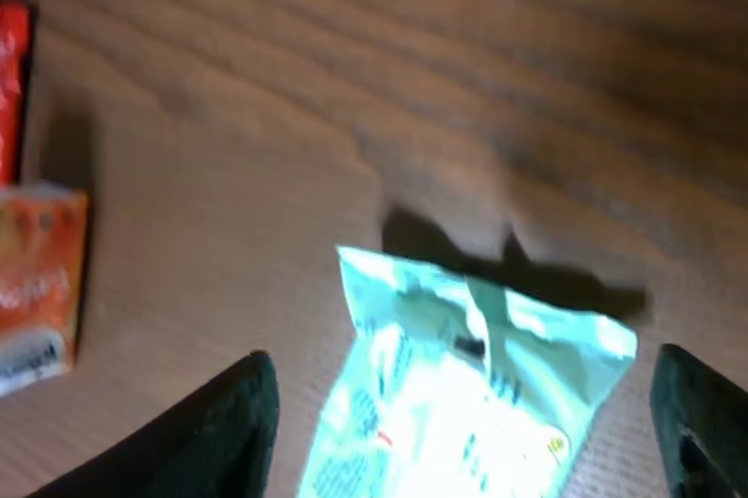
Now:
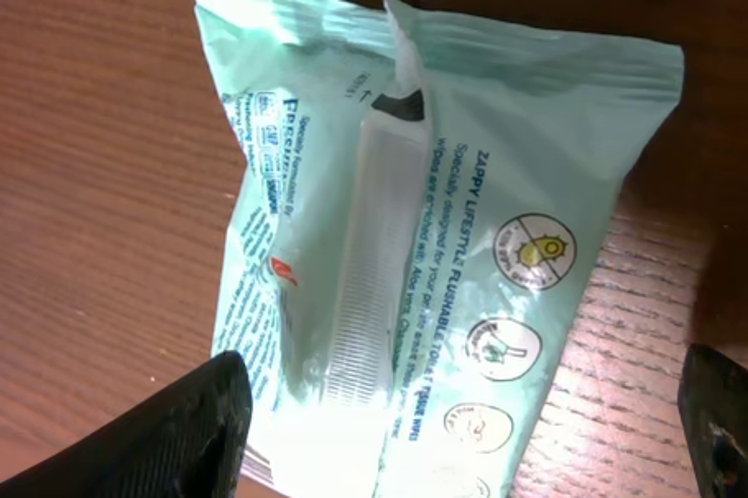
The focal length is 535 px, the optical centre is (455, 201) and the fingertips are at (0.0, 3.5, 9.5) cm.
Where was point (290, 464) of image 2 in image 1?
out of view
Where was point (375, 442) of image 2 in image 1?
out of view
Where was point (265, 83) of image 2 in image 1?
[385, 318]
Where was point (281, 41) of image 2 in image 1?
[395, 290]
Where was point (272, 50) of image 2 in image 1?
[389, 295]
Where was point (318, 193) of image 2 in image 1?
[415, 395]
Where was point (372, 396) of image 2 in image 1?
out of view
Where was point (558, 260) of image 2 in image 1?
[559, 451]
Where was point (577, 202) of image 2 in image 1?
[571, 419]
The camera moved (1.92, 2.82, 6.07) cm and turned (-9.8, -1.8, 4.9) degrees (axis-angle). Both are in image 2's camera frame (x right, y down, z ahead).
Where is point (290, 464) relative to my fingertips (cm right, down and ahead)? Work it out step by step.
Match in image 1: out of view, so can't triangulate
Depth by eye ≈ 10.6 cm
Right of the camera = (x − centre x) × depth / focal length = (290 − 455) × 10.6 / 535 = -3.3 cm
Down from the camera = (y − centre y) × depth / focal length = (464 − 201) × 10.6 / 535 = 5.2 cm
Offset = (right, down, depth) − fingertips = (-3.3, 5.2, 10.6) − (0.0, 3.5, 9.5) = (-3.3, 1.7, 1.1) cm
Is that point where the fingertips would close? no
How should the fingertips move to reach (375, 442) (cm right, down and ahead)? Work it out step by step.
Match in image 1: out of view, so can't triangulate
Depth by eye ≈ 9.9 cm
Right of the camera = (x − centre x) × depth / focal length = (375 − 455) × 9.9 / 535 = -1.5 cm
Down from the camera = (y − centre y) × depth / focal length = (442 − 201) × 9.9 / 535 = 4.5 cm
Offset = (right, down, depth) − fingertips = (-1.5, 4.5, 9.9) − (0.0, 3.5, 9.5) = (-1.5, 1.0, 0.4) cm
Is that point where the fingertips would close? maybe
